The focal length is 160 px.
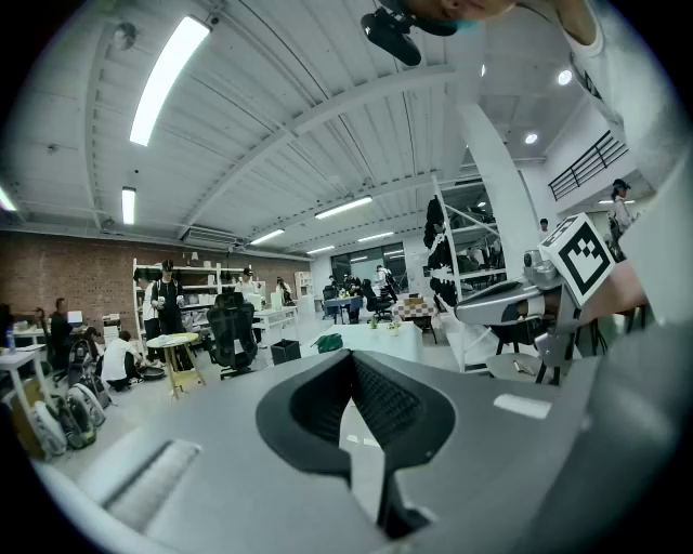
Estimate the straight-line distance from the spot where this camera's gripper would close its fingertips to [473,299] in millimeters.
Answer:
178

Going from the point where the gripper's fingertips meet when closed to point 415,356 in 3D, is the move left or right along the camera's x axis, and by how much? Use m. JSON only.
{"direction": "right", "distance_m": 0.273}

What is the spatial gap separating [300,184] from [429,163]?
7.191ft

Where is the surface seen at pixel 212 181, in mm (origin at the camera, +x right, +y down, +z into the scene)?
(-2045, -1384, 1840)

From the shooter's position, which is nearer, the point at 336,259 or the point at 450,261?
the point at 450,261

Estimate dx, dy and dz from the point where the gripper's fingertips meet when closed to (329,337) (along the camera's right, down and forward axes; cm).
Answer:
(-10.5, 27.6, 68.8)

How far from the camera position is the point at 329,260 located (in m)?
5.108

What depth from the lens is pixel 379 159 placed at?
2.139 m

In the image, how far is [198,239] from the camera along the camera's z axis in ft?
9.716

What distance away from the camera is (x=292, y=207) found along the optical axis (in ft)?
10.496

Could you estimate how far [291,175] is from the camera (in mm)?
2241

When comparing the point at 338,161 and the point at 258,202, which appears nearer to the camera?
the point at 338,161

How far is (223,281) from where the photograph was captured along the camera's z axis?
3.530m

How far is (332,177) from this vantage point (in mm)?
2086

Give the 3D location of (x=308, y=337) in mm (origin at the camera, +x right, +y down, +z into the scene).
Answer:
(-889, 1412, 3383)

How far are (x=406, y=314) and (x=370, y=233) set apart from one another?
2903mm

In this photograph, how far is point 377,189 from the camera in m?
2.845

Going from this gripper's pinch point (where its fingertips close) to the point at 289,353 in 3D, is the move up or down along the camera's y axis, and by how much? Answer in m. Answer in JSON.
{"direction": "down", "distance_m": 0.265}

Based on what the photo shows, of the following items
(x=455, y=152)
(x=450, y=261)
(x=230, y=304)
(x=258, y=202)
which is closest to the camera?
(x=450, y=261)

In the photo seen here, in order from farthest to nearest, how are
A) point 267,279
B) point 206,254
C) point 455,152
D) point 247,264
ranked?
point 267,279
point 247,264
point 206,254
point 455,152

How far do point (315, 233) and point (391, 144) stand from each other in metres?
3.279

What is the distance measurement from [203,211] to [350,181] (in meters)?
2.656

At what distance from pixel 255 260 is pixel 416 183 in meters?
4.654

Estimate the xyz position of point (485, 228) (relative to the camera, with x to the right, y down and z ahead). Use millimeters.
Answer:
(1207, -389, 1165)

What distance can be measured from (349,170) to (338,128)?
0.816 meters

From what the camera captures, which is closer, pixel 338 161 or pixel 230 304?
pixel 230 304

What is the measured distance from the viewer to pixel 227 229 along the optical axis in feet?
11.492
